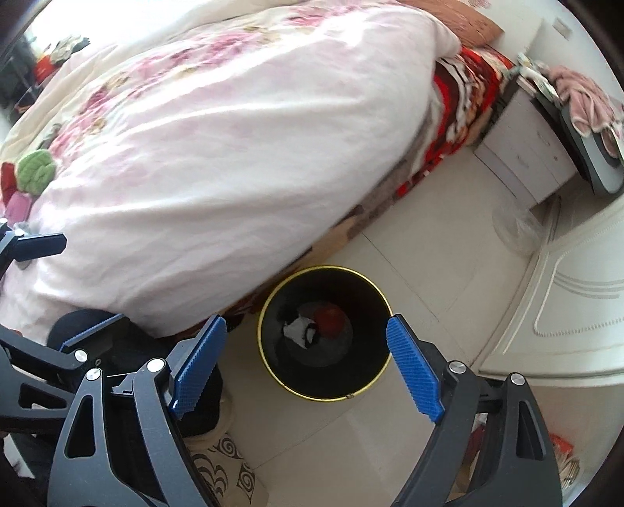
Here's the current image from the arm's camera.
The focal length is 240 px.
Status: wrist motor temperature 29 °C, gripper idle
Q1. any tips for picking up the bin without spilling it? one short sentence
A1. Grip it by the rim and keep it upright so the contents don't fall out.

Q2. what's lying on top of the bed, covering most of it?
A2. a pale floral bedspread

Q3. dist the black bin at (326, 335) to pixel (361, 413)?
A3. Somewhere around 253mm.

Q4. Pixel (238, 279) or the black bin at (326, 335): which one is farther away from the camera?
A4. It's the black bin at (326, 335).

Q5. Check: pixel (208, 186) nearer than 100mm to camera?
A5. No.

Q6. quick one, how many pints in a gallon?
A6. 8 pints

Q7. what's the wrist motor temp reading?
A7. The wrist motor is at 29 °C.

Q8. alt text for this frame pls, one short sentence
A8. A gripper with blue pads hovers over an open bin on a tiled bedroom floor beside a bed.

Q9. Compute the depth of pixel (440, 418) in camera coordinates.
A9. It's about 53mm away.

